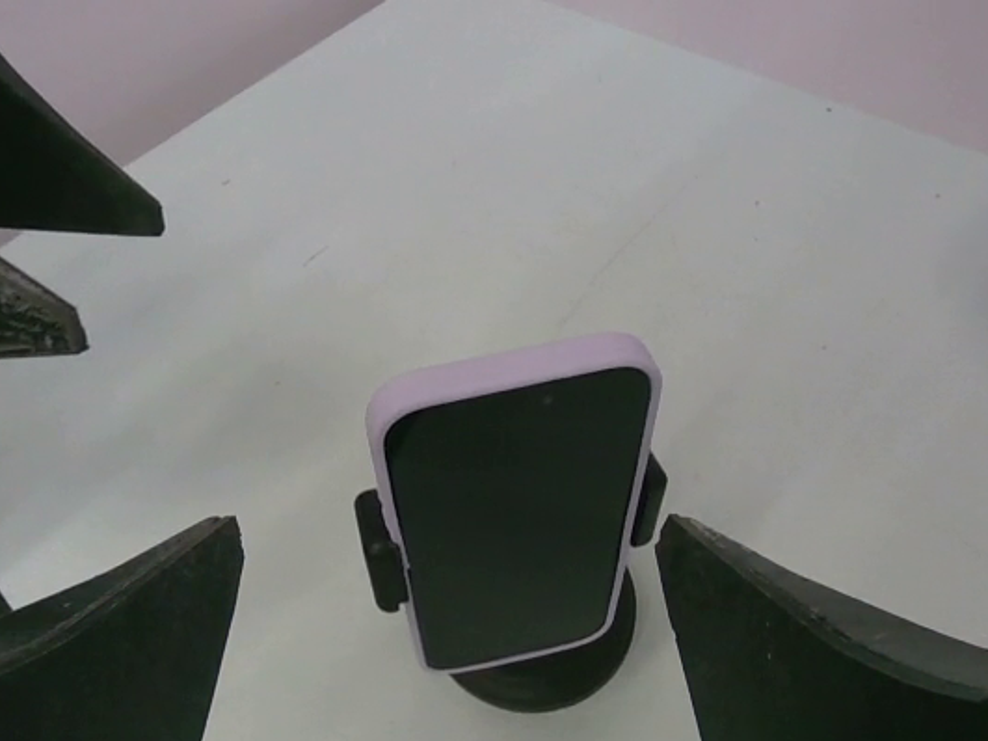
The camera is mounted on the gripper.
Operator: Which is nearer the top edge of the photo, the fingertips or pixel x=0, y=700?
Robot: The fingertips
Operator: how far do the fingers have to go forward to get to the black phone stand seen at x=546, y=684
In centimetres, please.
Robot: About 6 centimetres
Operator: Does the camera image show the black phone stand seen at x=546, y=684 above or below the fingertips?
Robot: Below
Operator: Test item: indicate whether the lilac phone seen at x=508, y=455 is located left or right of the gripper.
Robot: Right
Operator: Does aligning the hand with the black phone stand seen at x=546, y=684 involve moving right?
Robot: Yes
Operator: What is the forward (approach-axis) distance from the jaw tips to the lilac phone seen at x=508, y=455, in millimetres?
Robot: About 41 millimetres
